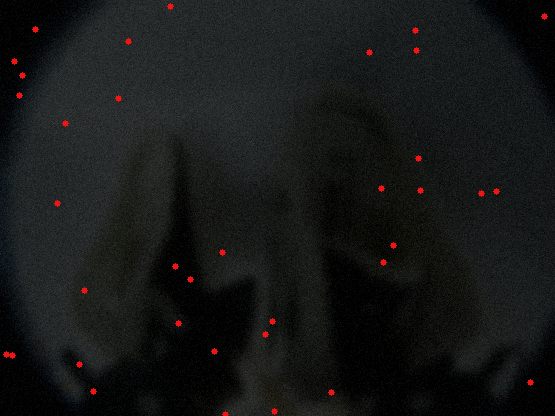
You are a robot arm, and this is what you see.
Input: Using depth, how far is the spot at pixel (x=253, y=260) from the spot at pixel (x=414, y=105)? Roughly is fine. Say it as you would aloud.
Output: twenty-three centimetres
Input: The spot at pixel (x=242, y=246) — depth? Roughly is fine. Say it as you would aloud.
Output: thirteen centimetres
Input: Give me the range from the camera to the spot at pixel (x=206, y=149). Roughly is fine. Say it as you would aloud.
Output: thirteen centimetres
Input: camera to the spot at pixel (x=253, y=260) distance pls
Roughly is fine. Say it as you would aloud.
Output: thirteen centimetres
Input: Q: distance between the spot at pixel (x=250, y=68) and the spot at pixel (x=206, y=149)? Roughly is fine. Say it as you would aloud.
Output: nine centimetres
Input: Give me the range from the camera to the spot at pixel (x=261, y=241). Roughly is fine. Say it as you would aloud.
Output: thirteen centimetres
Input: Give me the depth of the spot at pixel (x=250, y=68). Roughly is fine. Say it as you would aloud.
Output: thirteen centimetres
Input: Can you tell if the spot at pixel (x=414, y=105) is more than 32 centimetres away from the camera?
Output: no
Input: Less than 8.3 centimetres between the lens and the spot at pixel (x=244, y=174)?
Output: no
